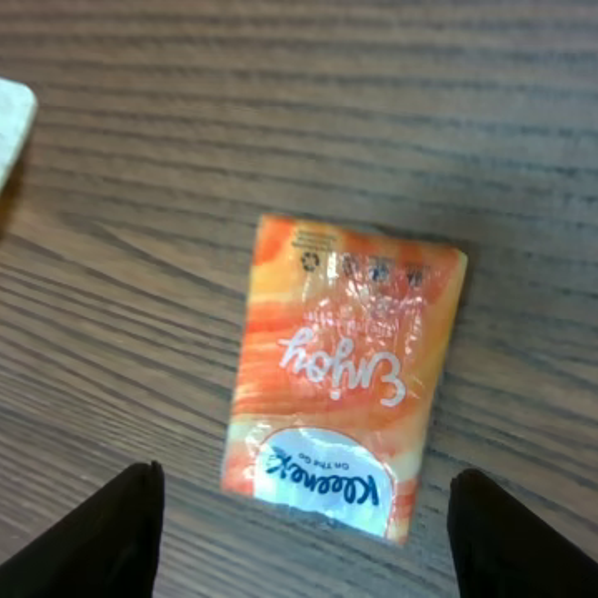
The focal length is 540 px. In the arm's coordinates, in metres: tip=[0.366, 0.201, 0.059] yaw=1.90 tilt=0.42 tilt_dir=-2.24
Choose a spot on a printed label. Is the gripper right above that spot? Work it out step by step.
Printed label: at (321, 474)
Where the gripper would land: (345, 430)
Gap right in the picture: about -0.006 m
Gap up in the picture: about -0.013 m
Picture right, in the arm's axes = (cos(yaw), sin(yaw)) = (cos(1.90), sin(1.90)) = (-0.323, 0.946)
Picture up, in the arm's axes = (-sin(yaw), cos(yaw)) = (-0.946, -0.323)
Move = gap right * picture right + gap up * picture up = -0.006 * (-0.323, 0.946) + (-0.013) * (-0.946, -0.323) = (0.014, -0.001) m
Target = tip + move = (0.366, 0.201) + (0.014, -0.001) = (0.380, 0.200) m
Length of the move = sqrt(0.014^2 + (-0.001)^2) = 0.014 m
Lined up (within 0.02 m)? 0.014 < 0.02, so yes
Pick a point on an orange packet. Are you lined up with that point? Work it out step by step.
Orange packet: at (354, 293)
Where the gripper would land: (345, 430)
Gap right in the picture: about 0.002 m
Gap up in the picture: about 0.033 m
Picture right, in the arm's axes = (cos(yaw), sin(yaw)) = (cos(1.90), sin(1.90)) = (-0.323, 0.946)
Picture up, in the arm's axes = (-sin(yaw), cos(yaw)) = (-0.946, -0.323)
Move = gap right * picture right + gap up * picture up = 0.002 * (-0.323, 0.946) + 0.033 * (-0.946, -0.323) = (-0.032, -0.009) m
Target = tip + move = (0.366, 0.201) + (-0.032, -0.009) = (0.334, 0.192) m
Length of the move = sqrt((-0.032)^2 + (-0.009)^2) = 0.033 m
Lined up (within 0.02 m)? 0.033 >= 0.02, so no
